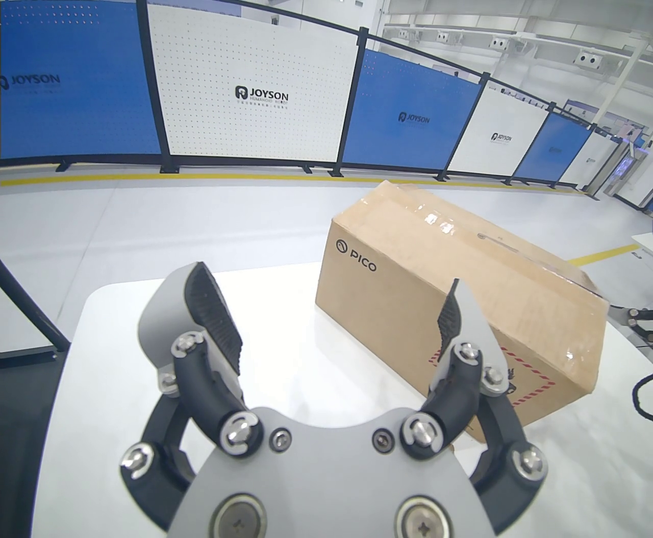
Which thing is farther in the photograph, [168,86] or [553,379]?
[168,86]

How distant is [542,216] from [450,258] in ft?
11.932

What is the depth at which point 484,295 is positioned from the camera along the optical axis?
0.236m

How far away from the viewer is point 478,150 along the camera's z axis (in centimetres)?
295.3

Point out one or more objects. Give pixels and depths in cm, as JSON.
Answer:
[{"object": "box", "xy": [507, 289], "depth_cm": 24.4}]

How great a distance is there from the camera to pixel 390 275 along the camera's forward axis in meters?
0.278

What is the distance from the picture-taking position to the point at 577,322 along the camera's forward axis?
220mm

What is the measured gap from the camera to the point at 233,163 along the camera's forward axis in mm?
2136

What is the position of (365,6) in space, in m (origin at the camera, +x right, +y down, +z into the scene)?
(0.675, -5.608, 4.810)

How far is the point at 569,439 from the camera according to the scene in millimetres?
311

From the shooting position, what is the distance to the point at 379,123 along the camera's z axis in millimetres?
2366

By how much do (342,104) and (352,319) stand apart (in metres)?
2.347

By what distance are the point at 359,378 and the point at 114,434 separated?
284mm

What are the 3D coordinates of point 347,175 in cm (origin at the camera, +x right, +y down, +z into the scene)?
(15.9, -101.2, 262.2)

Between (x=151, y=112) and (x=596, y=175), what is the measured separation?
666.4 centimetres

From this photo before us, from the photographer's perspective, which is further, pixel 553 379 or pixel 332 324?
pixel 332 324

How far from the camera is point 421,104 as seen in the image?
235.6 cm

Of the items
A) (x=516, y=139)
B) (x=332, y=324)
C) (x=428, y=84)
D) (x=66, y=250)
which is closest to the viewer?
(x=332, y=324)
